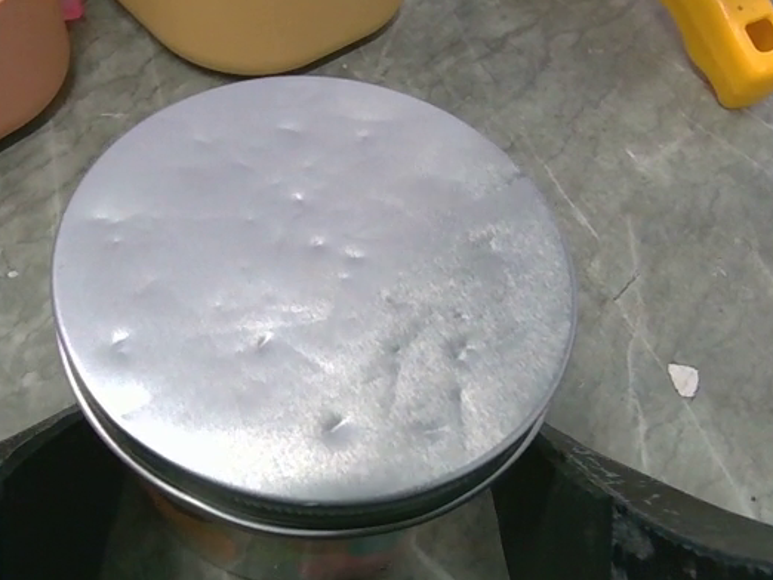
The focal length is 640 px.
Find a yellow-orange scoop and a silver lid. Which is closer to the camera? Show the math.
Yellow-orange scoop: at (741, 45), depth ≈ 21.6 cm
Silver lid: at (317, 304), depth ≈ 9.4 cm
Depths: 9.4 < 21.6
Answer: silver lid
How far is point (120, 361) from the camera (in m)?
0.088
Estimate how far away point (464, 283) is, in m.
0.097
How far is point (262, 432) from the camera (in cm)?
8.4
